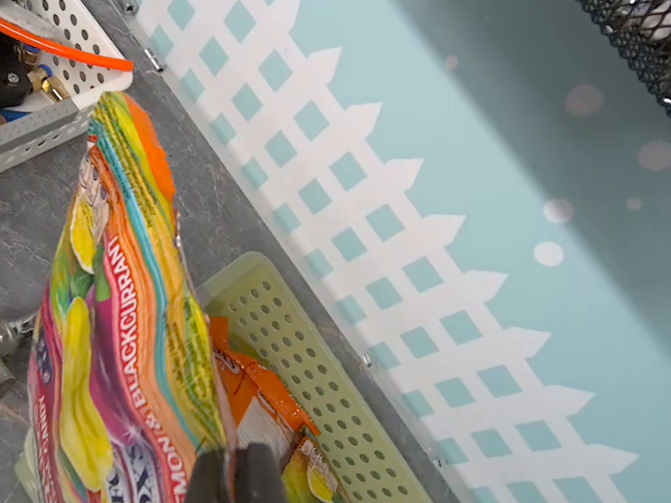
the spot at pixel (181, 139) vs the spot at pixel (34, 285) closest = the spot at pixel (34, 285)
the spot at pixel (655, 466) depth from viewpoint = 51.2 cm
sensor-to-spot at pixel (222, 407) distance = 10.3 cm
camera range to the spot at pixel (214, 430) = 10.0 cm
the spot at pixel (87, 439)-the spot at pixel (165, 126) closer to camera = the spot at pixel (87, 439)
